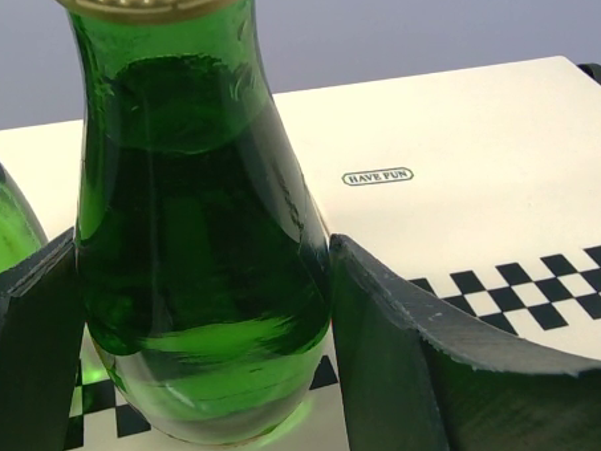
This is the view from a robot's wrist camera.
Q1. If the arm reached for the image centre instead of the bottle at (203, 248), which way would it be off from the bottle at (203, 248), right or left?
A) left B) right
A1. B

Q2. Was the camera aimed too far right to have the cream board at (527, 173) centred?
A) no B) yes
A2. A

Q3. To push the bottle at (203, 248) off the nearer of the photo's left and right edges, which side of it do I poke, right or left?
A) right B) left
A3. A

